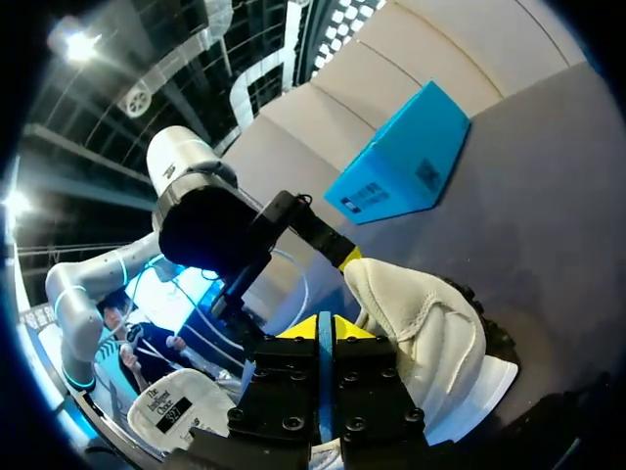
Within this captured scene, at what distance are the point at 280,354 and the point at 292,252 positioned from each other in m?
1.845

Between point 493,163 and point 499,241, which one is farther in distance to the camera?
point 493,163

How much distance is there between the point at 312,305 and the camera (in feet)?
1.626

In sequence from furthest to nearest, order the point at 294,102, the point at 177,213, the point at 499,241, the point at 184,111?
the point at 184,111, the point at 294,102, the point at 499,241, the point at 177,213

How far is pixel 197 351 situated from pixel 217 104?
18.357 ft

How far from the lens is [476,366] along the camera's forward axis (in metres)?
0.068

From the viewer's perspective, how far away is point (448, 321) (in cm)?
7.3

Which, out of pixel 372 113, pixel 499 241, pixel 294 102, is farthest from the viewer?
pixel 372 113

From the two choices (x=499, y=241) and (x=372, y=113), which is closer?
(x=499, y=241)

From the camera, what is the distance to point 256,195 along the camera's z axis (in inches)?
69.65

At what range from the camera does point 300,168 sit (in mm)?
1713

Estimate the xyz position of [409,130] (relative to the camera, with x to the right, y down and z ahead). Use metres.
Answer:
(0.140, -0.186, 0.292)

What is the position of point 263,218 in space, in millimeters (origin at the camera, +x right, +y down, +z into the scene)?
(-49, -17, 156)

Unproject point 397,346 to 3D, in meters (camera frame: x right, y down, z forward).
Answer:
(0.028, 0.042, 0.071)

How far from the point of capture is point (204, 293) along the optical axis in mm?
1533

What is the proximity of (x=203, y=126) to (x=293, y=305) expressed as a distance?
599.1cm

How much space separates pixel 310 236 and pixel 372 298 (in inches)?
3.50

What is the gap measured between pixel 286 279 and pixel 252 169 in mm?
1063

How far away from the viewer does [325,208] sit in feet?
5.946

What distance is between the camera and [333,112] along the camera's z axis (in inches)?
72.86

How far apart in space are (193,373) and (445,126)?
1.669ft

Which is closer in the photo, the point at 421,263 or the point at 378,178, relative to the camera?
the point at 421,263

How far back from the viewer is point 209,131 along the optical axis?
4.610 metres
